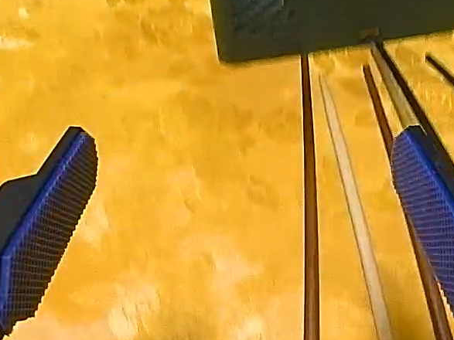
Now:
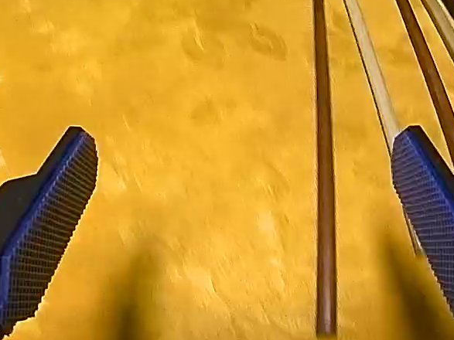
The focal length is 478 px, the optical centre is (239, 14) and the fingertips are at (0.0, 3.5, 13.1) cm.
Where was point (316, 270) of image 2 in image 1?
out of view
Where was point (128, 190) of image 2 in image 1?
[137, 336]
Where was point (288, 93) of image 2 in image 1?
[279, 245]
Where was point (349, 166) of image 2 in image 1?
[333, 312]
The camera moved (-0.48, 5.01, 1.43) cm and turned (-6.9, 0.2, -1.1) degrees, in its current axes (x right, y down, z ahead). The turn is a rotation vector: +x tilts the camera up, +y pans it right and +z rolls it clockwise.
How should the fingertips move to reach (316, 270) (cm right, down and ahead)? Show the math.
Same point in image 1: out of view, so can't triangulate
Depth by eye ~ 14.4 cm
Right of the camera ~ 2.6 cm
Down from the camera ~ 8.7 cm
Offset = (right, down, depth) - fingertips = (2.6, 8.7, 14.4) - (0.0, 3.5, 13.1) = (2.6, 5.2, 1.3) cm
If I closed now, would that point be between the fingertips? no
